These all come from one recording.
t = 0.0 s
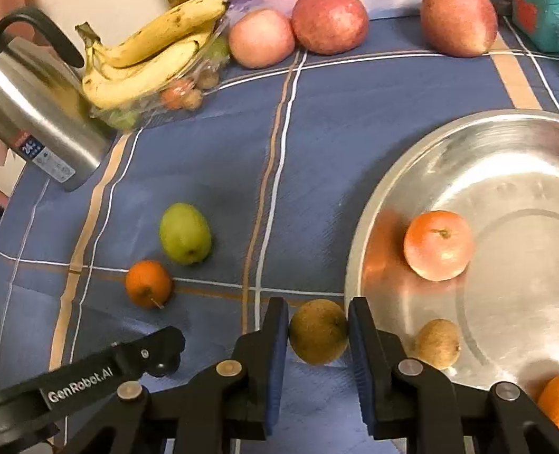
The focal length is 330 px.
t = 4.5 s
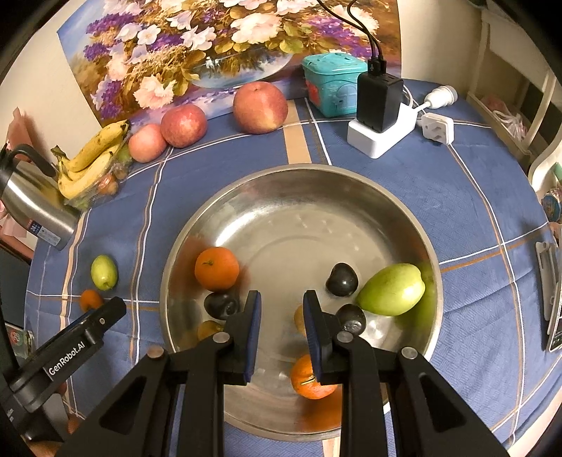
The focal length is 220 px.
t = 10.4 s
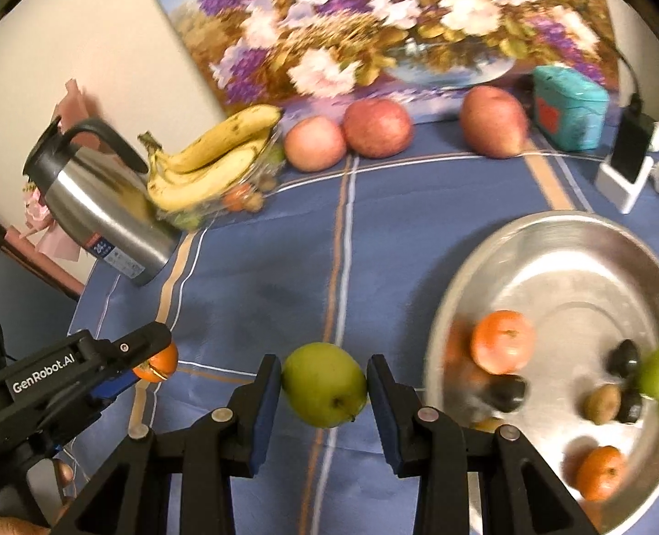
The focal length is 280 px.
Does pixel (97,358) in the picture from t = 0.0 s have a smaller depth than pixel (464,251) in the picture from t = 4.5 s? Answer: yes
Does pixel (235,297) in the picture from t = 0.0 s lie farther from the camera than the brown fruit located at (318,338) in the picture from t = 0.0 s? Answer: yes
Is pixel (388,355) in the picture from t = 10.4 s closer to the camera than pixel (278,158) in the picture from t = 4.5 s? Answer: yes
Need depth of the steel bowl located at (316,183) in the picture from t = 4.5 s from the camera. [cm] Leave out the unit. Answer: 19.8
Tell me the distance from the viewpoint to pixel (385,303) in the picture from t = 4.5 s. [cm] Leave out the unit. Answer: 13.6
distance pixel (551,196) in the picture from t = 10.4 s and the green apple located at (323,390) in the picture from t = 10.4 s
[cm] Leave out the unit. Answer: 25.5
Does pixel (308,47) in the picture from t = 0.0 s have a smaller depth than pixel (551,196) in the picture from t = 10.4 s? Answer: no
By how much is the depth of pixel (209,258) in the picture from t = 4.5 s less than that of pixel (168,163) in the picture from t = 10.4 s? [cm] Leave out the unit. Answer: 15.0
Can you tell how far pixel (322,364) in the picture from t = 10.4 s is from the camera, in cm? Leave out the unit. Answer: 10.9
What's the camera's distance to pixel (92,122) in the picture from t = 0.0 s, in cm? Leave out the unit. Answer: 35.9
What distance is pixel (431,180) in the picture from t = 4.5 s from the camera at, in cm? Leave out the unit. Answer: 20.0
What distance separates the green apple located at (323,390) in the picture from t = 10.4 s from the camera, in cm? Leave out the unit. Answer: 10.2
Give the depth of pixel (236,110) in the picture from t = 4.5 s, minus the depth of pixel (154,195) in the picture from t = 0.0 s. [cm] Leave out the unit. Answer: -5.4
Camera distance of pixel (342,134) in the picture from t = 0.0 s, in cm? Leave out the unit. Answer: 24.2
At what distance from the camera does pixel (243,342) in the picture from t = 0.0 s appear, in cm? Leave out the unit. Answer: 9.6
